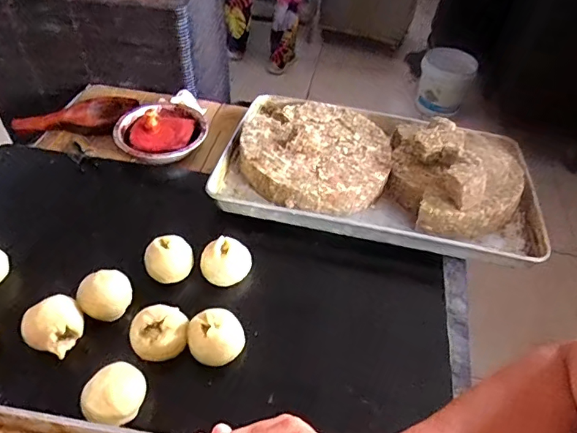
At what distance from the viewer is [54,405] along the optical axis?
65.9 cm

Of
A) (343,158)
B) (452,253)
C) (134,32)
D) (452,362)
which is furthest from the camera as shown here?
(134,32)

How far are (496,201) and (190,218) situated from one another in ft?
1.86

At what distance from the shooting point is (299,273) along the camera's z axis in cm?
82.7

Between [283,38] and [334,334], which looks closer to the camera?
[334,334]

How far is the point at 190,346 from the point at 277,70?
83.90 inches

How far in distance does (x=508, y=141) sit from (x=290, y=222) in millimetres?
568

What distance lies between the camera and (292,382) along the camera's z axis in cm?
67.3

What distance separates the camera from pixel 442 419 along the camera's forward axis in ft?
1.17

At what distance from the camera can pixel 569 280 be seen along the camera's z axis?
72.01 inches

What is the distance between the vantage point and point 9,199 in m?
0.89

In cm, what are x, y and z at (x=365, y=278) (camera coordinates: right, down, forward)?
(13.9, 11.1, 85.5)

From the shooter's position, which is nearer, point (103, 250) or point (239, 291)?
point (239, 291)

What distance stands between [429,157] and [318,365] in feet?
1.55

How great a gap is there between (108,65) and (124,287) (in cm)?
70.1

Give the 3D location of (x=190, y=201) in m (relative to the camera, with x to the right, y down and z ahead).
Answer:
(-0.189, -0.028, 0.920)

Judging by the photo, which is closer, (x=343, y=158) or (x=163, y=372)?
(x=163, y=372)

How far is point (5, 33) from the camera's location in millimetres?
1151

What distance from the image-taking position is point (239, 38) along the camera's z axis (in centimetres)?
263.7

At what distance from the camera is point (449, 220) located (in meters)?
0.85

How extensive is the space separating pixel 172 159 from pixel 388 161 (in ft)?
1.43

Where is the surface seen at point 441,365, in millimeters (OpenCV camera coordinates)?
(235, 229, 730)

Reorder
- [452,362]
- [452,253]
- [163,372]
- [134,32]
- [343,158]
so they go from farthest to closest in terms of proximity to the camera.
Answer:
[134,32], [343,158], [452,253], [452,362], [163,372]
